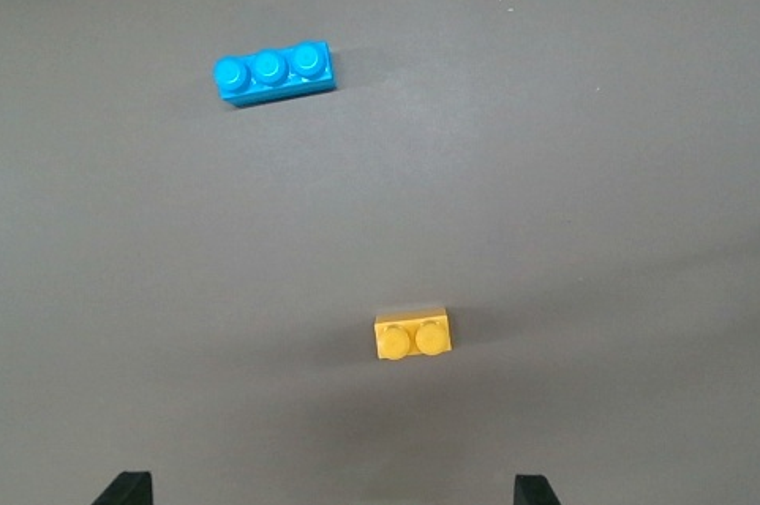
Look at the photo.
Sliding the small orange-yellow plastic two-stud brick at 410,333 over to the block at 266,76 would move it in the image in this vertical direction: up.
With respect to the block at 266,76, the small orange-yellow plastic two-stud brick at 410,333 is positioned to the right in the frame.
